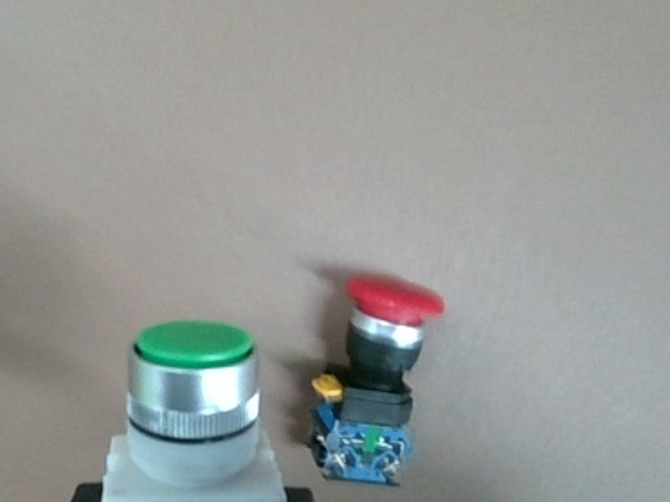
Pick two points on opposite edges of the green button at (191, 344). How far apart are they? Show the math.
True size: about 2.4 cm
Endpoints: (135, 344), (253, 344)
Apparent size = 253 - 135 = 118 px
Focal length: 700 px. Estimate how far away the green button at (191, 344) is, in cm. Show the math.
Distance from the camera = focal length * true size / apparent size = 700 * 2.4 / 118 = 14.2 cm
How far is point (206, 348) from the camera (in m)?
0.141
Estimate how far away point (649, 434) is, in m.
0.320
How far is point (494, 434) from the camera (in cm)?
30.7
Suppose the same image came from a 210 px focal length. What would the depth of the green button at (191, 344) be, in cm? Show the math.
Distance from the camera = focal length * true size / apparent size = 210 * 2.4 / 118 = 4.3 cm
